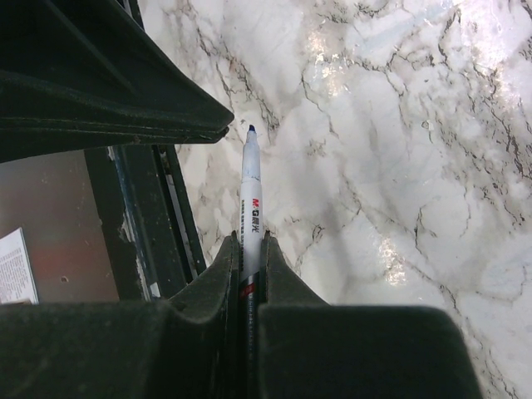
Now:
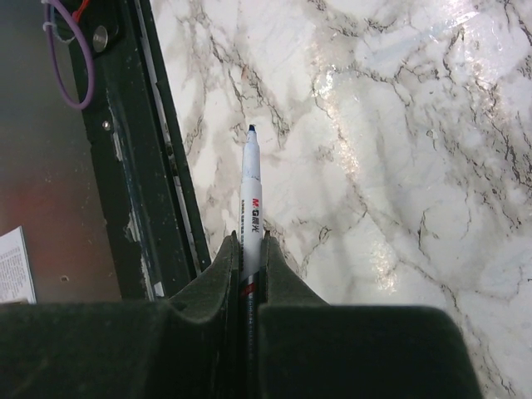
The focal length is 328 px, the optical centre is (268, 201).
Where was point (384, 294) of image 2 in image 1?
[381, 295]
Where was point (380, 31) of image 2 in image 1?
[371, 16]
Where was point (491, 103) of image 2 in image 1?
[491, 90]
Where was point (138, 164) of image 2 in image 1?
[130, 163]
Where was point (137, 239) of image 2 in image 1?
[132, 240]
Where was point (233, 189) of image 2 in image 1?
[224, 187]
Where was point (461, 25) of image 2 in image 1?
[458, 6]
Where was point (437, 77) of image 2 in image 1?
[432, 64]
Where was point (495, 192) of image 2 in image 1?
[496, 186]
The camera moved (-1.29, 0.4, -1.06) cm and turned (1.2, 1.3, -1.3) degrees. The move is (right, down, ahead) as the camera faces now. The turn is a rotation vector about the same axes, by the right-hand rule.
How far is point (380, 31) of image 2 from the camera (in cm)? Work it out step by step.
In image 1: (371, 16)
Lens distortion: small
Corrected for the turn = (371, 16) rotated by (-1.2, -1.3, 1.3) degrees = (366, 28)
Shift in x = 366 - 380 = -14 px
Pixels from centre = 366 - 268 = 98 px
Depth = (focal length * move right - pixels from centre * move ahead) / shift = (328 * (-1.29) - 98 * (-1.06)) / (-14) = (-423.12 - (-103.88)) / (-14) = -319.24 / (-14) = 22.8 cm
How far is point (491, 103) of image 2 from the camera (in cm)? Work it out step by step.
In image 1: (491, 90)
Lens distortion: small
Corrected for the turn = (491, 90) rotated by (-1.2, -1.3, 1.3) degrees = (481, 104)
Shift in x = 481 - 491 = -10 px
Pixels from centre = 481 - 268 = 213 px
Depth = (focal length * move right - pixels from centre * move ahead) / shift = (328 * (-1.29) - 213 * (-1.06)) / (-10) = (-423.12 - (-225.78)) / (-10) = -197.34 / (-10) = 19.7 cm
